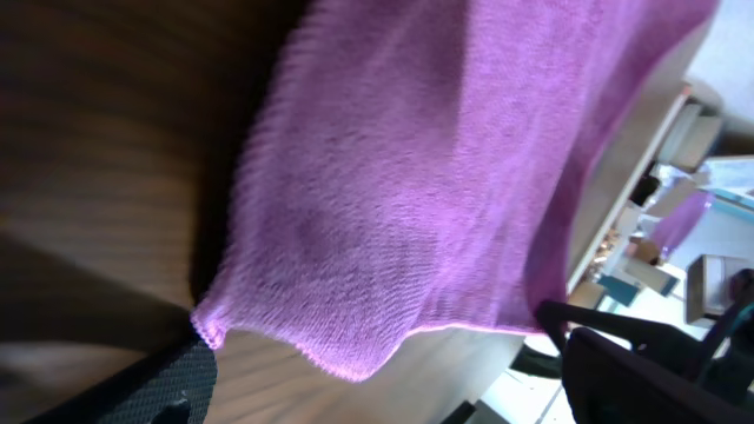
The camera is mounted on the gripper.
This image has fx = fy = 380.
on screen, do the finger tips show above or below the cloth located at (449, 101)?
The finger tips appear below the cloth located at (449, 101) in the image.
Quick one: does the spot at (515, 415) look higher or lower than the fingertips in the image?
The spot at (515, 415) is lower in the image.
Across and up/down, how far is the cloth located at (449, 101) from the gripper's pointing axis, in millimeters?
It's 24 mm to the right and 49 mm up in the gripper's frame.
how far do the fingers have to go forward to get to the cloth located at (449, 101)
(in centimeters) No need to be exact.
That'd be 6 cm.
